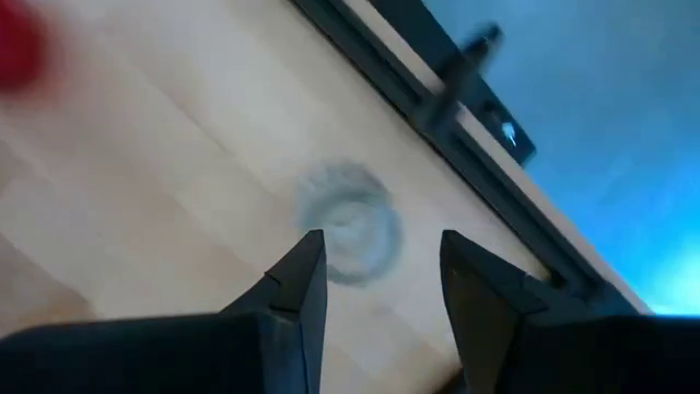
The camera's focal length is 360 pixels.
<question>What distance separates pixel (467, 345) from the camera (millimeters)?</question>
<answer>88</answer>
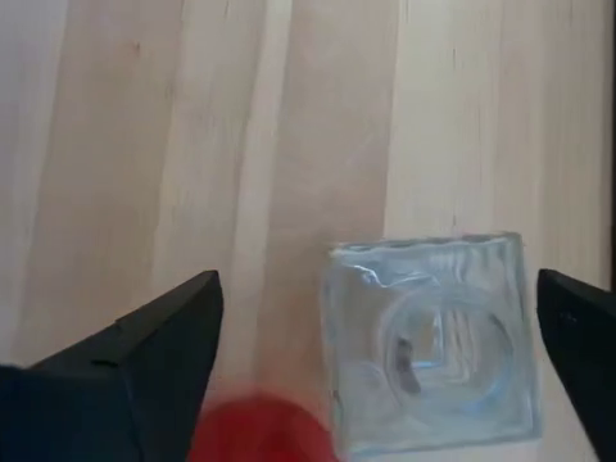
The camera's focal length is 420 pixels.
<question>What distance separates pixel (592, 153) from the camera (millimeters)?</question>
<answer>176</answer>
